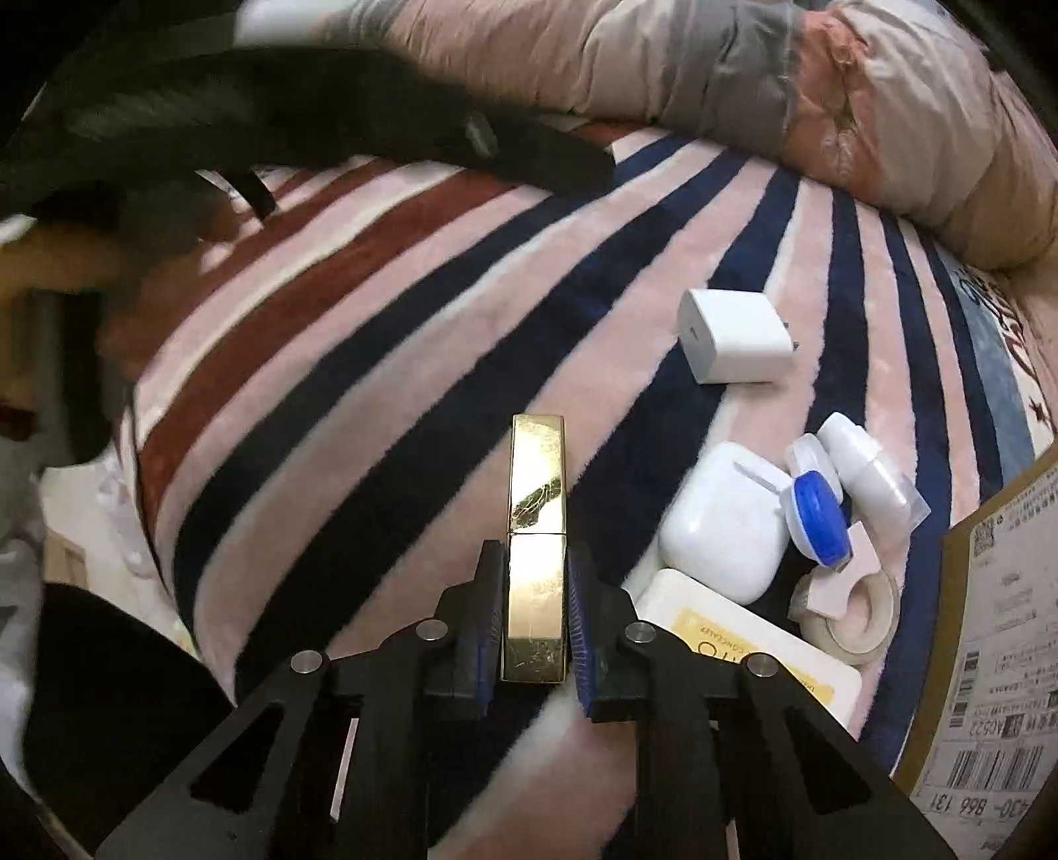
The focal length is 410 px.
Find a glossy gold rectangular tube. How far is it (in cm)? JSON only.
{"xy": [534, 613], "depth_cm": 10.9}
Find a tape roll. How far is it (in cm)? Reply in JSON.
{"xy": [820, 631], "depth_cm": 9.6}
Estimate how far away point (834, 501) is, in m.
0.10
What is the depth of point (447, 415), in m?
0.16
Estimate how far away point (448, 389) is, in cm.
16.9
